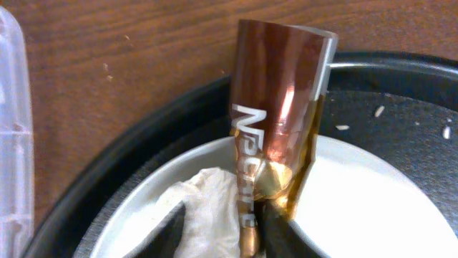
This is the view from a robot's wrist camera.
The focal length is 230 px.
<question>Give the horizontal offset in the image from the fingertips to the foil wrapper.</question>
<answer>right by 2.0 cm</answer>
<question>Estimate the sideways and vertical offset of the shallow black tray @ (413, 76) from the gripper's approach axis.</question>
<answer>right by 9.3 cm, up by 4.6 cm</answer>
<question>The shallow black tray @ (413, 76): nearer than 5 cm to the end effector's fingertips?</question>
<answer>nope</answer>
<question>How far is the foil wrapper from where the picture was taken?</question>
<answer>7.8 cm</answer>
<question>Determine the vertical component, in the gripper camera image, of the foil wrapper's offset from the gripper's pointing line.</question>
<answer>up by 6.1 cm</answer>
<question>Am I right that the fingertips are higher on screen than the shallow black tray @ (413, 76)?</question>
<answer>nope</answer>
